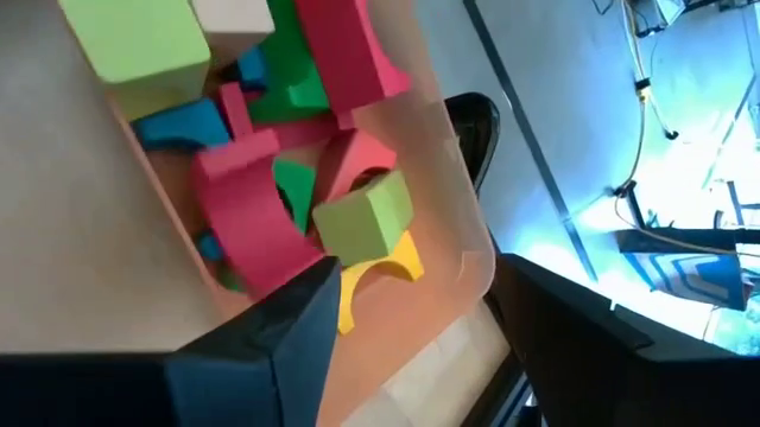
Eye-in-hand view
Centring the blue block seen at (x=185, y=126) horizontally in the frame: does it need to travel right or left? right
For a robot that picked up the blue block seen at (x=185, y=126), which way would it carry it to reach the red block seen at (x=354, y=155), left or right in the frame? right
